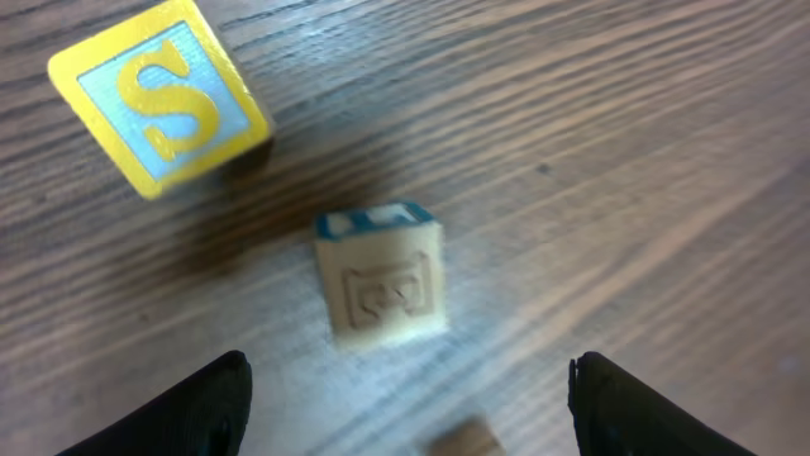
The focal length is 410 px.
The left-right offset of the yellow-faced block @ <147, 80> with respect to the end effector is 1.9 in to the left.
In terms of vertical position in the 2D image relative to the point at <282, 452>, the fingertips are further up.
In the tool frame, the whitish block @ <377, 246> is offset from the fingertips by 0.2 in to the left, 1.0 in up and 0.5 in forward.
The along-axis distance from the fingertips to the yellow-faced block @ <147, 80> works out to 0.4 in.
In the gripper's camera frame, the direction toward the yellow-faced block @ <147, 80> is up.
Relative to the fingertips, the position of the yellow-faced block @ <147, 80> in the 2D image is higher.
